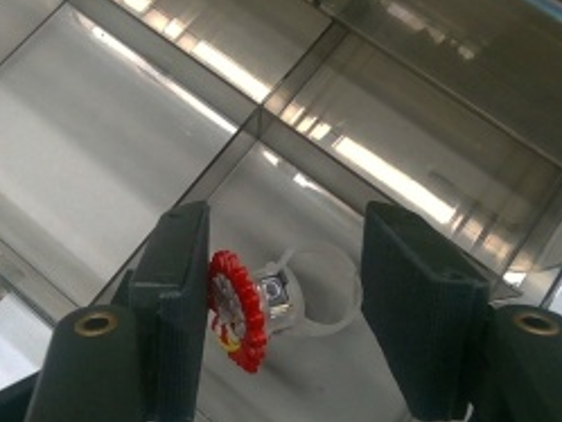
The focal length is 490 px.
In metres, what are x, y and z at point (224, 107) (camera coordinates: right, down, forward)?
(-0.016, -0.030, 0.139)

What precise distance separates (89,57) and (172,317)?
0.106 m

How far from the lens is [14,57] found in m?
0.136

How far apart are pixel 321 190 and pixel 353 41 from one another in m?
0.048

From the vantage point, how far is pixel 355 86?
14.5 cm

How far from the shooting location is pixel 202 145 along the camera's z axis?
0.443 ft

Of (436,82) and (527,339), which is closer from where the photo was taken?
(527,339)

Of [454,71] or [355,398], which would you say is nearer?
[454,71]

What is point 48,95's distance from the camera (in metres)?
0.134

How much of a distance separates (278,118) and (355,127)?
2.2 centimetres

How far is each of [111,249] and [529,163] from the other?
0.117 m

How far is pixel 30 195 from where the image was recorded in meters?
0.125

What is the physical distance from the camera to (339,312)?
0.124 metres

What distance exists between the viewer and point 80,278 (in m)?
0.121

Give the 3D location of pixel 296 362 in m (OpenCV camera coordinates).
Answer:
(0.004, 0.037, 0.122)

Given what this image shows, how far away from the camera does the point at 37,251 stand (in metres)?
0.122

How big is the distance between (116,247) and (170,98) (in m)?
0.045

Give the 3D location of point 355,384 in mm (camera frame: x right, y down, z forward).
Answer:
(18, 43, 122)

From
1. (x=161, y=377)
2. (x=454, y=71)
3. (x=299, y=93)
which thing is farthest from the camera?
(x=299, y=93)

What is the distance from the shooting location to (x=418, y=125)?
14.4cm

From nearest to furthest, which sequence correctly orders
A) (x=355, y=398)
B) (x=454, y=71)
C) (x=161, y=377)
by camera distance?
1. (x=161, y=377)
2. (x=454, y=71)
3. (x=355, y=398)

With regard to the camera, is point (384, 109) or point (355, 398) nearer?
point (355, 398)
